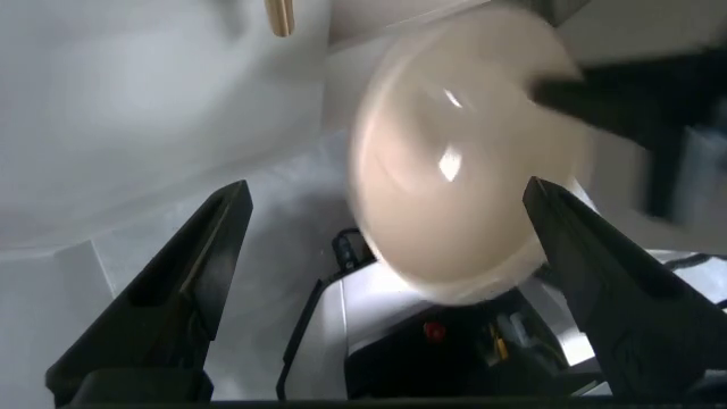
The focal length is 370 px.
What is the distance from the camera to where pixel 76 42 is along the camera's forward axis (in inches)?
6.25

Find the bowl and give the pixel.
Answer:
(466, 183)

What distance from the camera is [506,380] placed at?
1.476 feet

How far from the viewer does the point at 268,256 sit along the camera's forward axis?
2.250ft

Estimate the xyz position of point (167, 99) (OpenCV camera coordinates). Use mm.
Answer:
(-127, -72, 241)

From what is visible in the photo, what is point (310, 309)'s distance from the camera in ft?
1.61

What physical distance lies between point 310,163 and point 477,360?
16.98 inches

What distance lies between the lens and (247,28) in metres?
0.20

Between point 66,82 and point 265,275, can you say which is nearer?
point 66,82

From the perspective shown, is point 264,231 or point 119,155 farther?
point 264,231

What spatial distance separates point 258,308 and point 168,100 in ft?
1.69

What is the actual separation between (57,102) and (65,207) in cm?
22.6

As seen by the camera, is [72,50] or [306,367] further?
[306,367]

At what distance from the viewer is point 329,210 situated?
2.306 ft

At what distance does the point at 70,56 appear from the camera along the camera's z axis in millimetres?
165

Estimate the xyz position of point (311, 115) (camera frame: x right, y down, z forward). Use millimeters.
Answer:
(-55, -106, 418)

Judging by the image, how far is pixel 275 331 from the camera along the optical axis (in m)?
0.70
